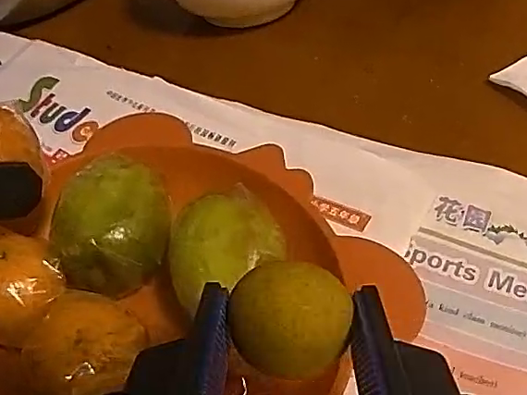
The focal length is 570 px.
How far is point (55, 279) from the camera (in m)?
0.177
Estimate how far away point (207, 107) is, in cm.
27.4
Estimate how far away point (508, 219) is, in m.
0.212
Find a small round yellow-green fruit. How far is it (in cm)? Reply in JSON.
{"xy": [290, 321], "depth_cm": 10.6}
